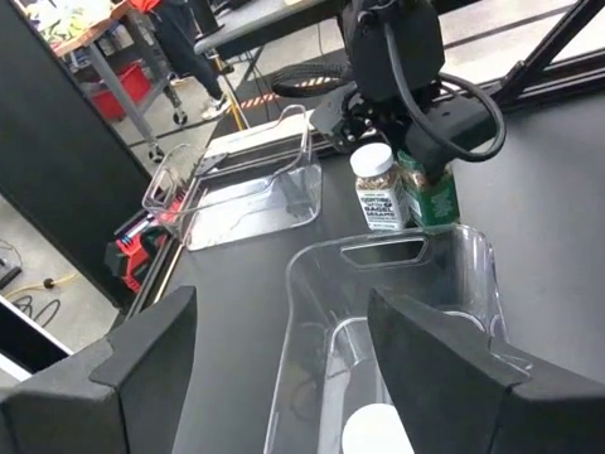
[request] Fingertips to the green-lidded spice jar at pixel [432, 199], what's the distance? Measure in centimeters.
[reply] 37.4cm
[request] Fingertips to the lid at pixel [371, 159], what's the distance? Measure in centimeters.
[reply] 36.8cm
[request] Fingertips to the white-lidded jar at pixel [378, 184], what's the distance? Measure in centimeters.
[reply] 36.5cm
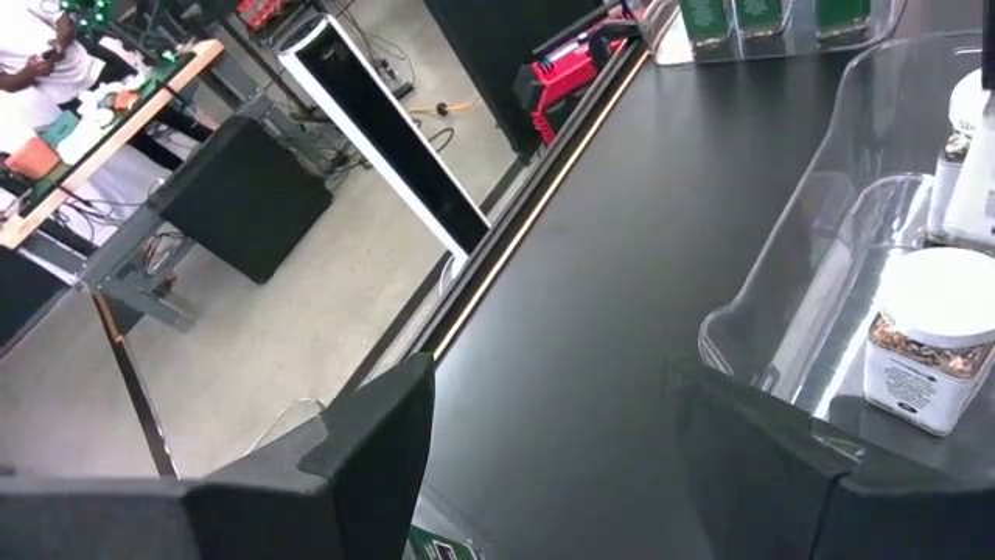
[request] Fingertips to the white-lidded jar at pixel [930, 336], what's the distance? Measure in centimeters.
[reply] 19.5cm
